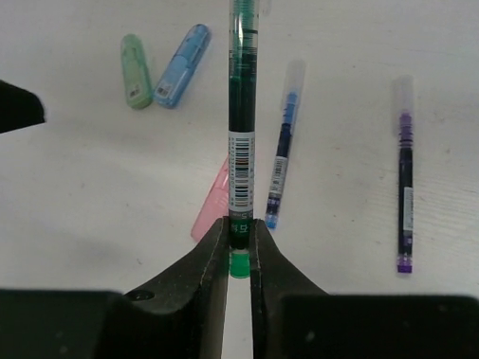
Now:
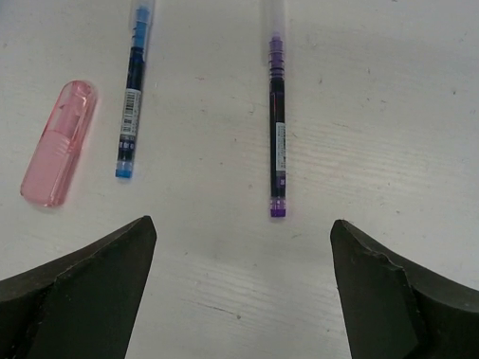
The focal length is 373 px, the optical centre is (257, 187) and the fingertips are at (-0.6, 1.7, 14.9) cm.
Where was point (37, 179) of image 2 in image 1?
[203, 225]
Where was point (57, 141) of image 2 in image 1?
[220, 196]
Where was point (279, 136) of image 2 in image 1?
[407, 199]
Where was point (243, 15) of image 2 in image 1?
[375, 95]
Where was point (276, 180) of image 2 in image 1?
[403, 239]
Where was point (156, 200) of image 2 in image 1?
[295, 248]
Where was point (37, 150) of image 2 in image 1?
[205, 202]
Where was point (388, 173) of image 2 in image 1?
out of view
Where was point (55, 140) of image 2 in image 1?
[219, 195]
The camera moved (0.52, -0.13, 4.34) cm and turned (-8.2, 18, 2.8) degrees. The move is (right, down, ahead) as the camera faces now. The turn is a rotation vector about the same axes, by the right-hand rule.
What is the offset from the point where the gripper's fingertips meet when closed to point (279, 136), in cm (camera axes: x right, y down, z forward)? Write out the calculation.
Match in image 1: (407, 199)
Lens distortion: small
With the camera's turn undone = (407, 199) rotated by (8.2, -18, -2.8) degrees = (282, 142)
Shift in y = 142 - 136 = 6 px, too small to triangulate
Estimated depth: about 22.8 cm
Right of the camera = (x - centre x) * depth / focal length = (279 - 257) * 22.8 / 373 = 1.3 cm
Down from the camera = (y - centre y) * depth / focal length = (136 - 187) * 22.8 / 373 = -3.1 cm
Offset = (right, down, depth) - fingertips = (1.3, -3.1, 22.8) - (-0.6, 1.7, 14.9) = (1.9, -4.8, 7.9) cm
Between the fingers? no
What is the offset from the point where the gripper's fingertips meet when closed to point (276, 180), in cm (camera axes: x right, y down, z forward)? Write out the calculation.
Match in image 1: (403, 239)
Lens distortion: small
With the camera's turn undone = (403, 239) rotated by (8.2, -18, -2.8) degrees = (279, 179)
Shift in x = 279 - 276 = 3 px, too small to triangulate
Estimated depth: about 22.8 cm
Right of the camera = (x - centre x) * depth / focal length = (276 - 257) * 22.8 / 373 = 1.2 cm
Down from the camera = (y - centre y) * depth / focal length = (180 - 187) * 22.8 / 373 = -0.4 cm
Offset = (right, down, depth) - fingertips = (1.2, -0.4, 22.8) - (-0.6, 1.7, 14.9) = (1.8, -2.1, 7.9) cm
Between the fingers? no
